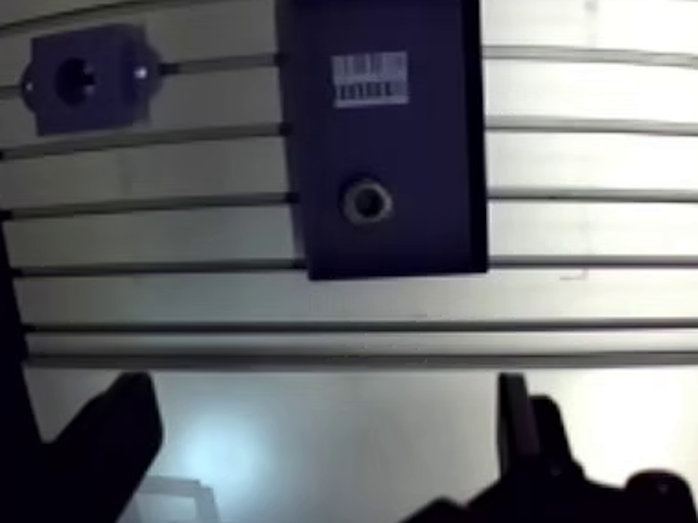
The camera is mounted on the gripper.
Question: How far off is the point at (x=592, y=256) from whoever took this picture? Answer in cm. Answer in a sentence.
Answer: The point at (x=592, y=256) sits 49.7 cm from the camera.

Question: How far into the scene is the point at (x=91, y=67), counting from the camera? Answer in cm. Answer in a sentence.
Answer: The camera is separated from the point at (x=91, y=67) by 47.5 cm.

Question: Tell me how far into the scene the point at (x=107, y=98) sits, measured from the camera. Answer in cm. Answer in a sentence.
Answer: The z-distance from the camera to the point at (x=107, y=98) is 47.9 cm.

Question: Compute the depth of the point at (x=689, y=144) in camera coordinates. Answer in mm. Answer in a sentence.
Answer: The camera sees the point at (x=689, y=144) at a depth of 459 mm.

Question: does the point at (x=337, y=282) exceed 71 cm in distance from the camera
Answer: no

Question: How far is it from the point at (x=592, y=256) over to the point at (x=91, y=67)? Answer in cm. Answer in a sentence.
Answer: As the crow flies, the point at (x=592, y=256) to the point at (x=91, y=67) is 39.1 cm.

